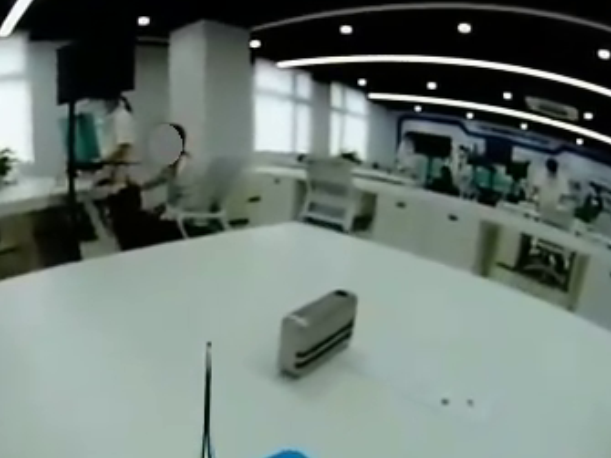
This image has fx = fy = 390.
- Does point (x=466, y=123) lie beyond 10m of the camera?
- no
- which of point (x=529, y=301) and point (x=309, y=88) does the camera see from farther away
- point (x=309, y=88)
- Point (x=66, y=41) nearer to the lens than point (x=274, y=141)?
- yes
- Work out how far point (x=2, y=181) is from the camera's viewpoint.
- 2.40m
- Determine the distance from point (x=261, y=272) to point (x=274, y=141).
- 5.20m
